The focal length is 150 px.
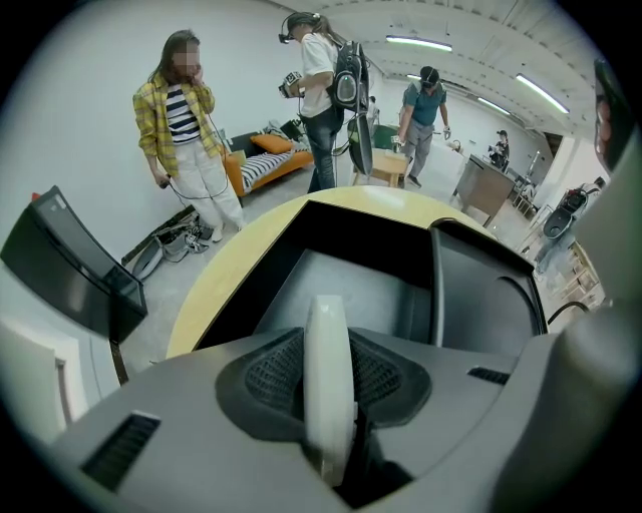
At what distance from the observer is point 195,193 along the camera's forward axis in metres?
0.92

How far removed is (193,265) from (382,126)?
5.18m

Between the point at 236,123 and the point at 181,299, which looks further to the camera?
the point at 236,123

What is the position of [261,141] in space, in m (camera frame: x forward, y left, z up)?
(1.685, 0.791, 1.525)

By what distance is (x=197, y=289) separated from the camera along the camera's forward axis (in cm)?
15.2

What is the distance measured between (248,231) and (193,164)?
115.5cm

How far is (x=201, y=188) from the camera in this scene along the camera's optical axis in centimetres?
92.7

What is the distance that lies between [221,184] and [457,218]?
1.37m

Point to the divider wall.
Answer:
(437, 290)

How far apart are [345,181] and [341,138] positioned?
177.7cm

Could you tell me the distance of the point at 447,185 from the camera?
7.682ft

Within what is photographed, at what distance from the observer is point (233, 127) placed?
4.926ft

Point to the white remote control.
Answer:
(329, 380)

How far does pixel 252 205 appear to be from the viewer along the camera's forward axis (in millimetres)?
1617

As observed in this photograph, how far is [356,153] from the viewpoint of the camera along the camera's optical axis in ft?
2.93

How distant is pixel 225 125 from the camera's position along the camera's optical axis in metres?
1.41

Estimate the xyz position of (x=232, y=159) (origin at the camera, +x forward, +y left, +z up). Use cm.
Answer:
(120.4, 84.9, 92.2)

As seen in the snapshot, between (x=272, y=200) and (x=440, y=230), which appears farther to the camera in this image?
(x=272, y=200)

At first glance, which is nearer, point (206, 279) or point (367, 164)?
point (206, 279)
